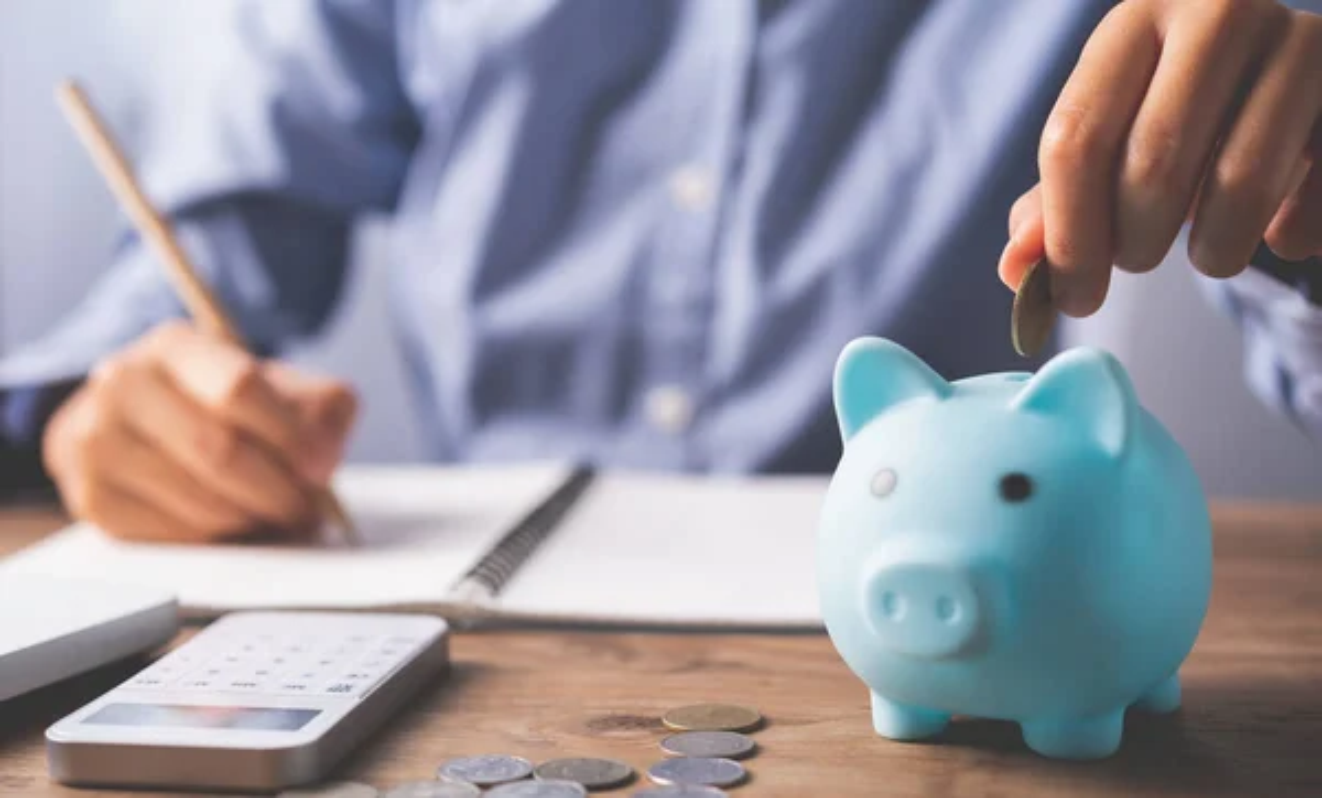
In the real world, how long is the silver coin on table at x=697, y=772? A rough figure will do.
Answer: 22 millimeters
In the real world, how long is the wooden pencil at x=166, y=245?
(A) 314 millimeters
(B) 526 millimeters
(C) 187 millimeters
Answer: (C)
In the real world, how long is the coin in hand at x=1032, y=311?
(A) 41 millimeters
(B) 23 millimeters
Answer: (B)
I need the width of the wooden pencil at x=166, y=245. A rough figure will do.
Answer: 8 millimeters
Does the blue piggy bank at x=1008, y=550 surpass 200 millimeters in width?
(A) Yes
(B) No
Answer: (B)
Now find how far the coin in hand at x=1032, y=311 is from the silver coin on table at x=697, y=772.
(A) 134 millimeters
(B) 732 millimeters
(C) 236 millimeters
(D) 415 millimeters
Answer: (A)
